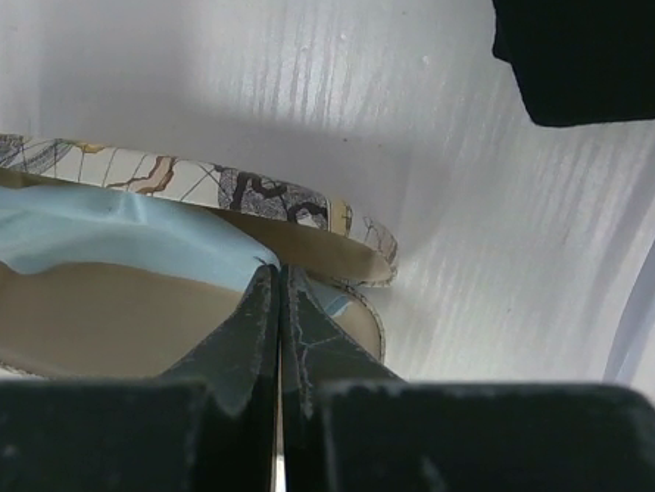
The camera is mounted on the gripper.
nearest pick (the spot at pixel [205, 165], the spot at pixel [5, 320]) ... The spot at pixel [205, 165].
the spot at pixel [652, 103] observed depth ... 14.2 centimeters.
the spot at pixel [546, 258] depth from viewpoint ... 18.4 centimeters.
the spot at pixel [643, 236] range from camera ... 17.4 centimeters.
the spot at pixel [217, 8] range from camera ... 18.7 centimeters.
